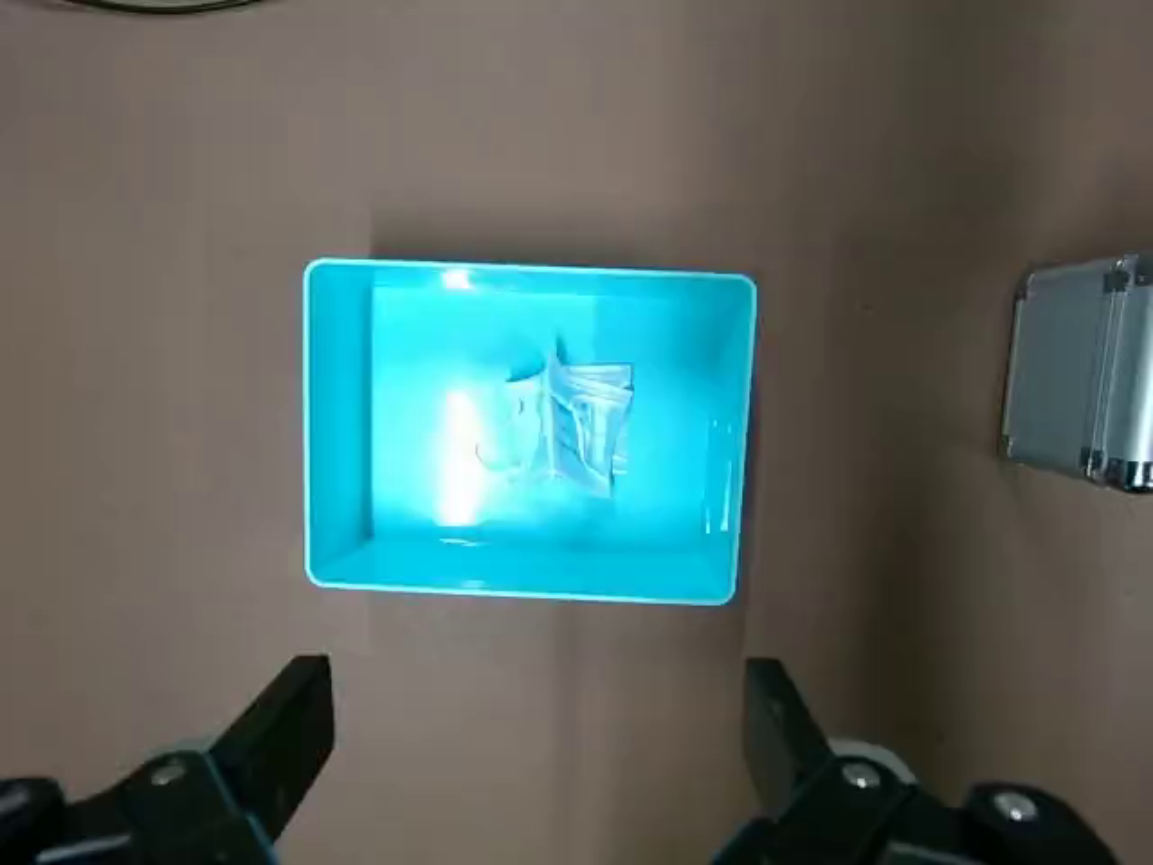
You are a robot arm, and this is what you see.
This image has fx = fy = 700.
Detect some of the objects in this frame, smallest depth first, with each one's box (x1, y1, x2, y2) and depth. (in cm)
1. silver metal case: [1002, 254, 1153, 492]; 49.4 cm
2. clear plastic packet: [477, 357, 632, 497]; 57.8 cm
3. blue plastic tray: [304, 260, 757, 604]; 61.3 cm

